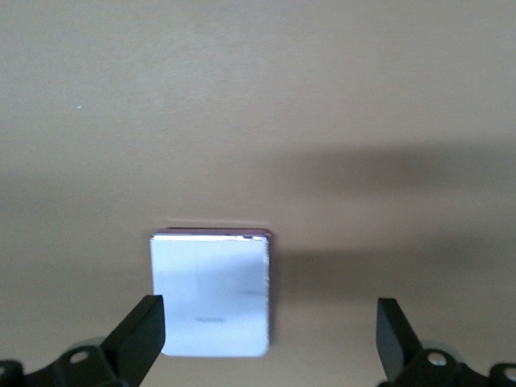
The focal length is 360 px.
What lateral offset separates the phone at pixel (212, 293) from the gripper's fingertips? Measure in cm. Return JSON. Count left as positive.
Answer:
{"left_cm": 4.6}
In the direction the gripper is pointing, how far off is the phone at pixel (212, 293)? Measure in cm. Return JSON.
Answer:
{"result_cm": 7.3}
